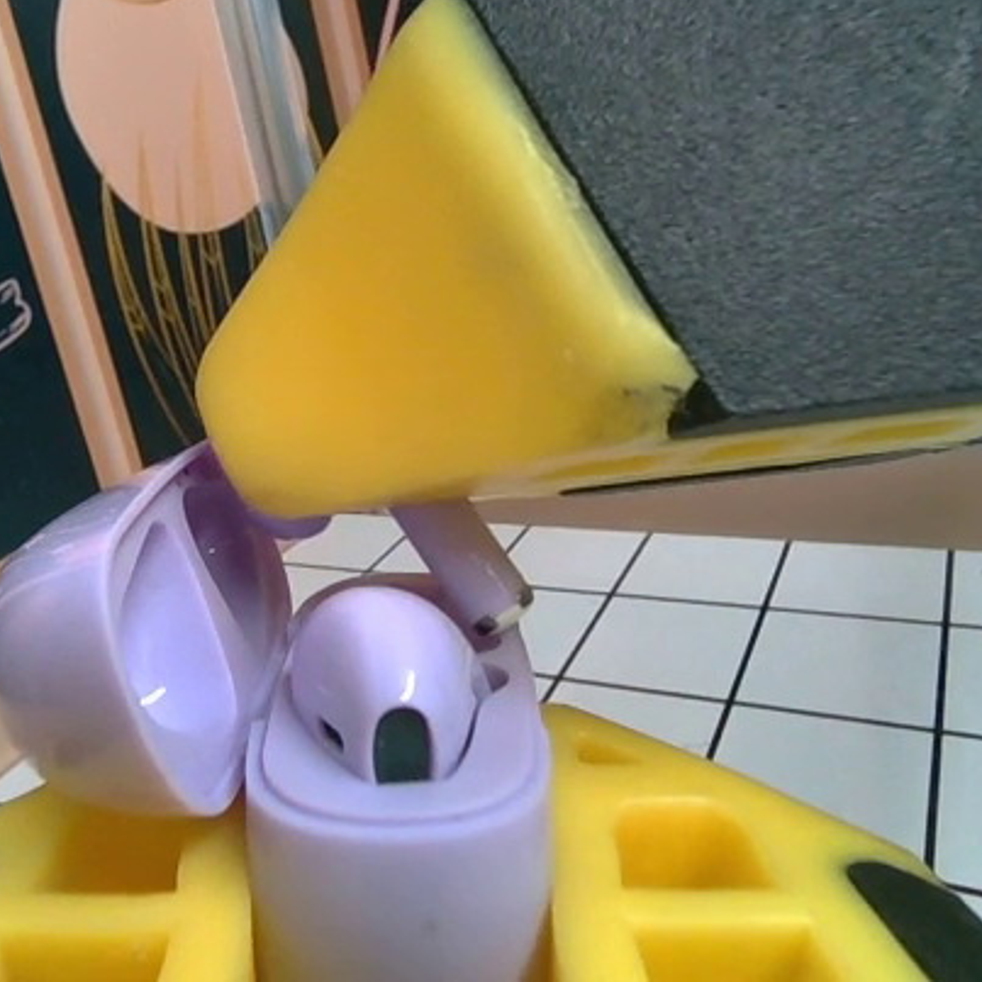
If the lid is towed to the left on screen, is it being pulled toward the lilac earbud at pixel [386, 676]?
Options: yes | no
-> no
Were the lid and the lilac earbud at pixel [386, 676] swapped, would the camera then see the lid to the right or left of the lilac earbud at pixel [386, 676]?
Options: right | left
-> right
